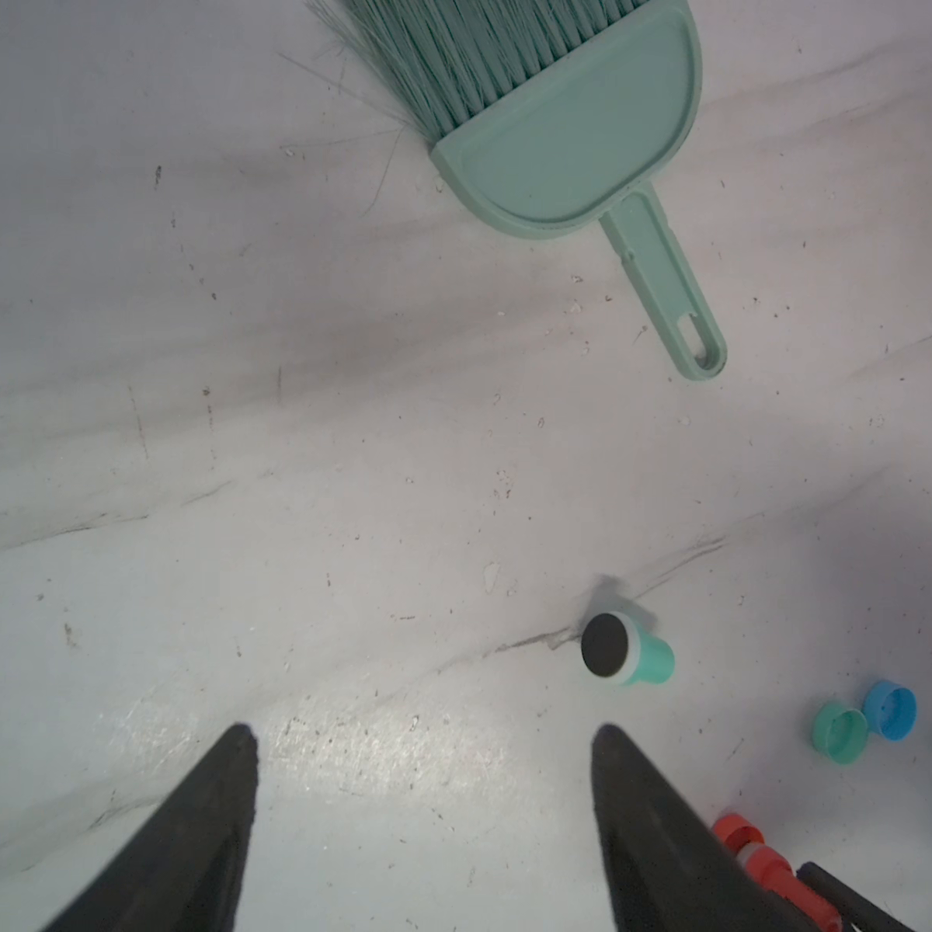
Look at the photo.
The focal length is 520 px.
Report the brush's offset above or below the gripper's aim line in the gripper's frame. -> Up by 11.4 cm.
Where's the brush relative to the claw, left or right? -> Right.
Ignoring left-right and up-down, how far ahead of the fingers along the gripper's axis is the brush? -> 16.8 cm.
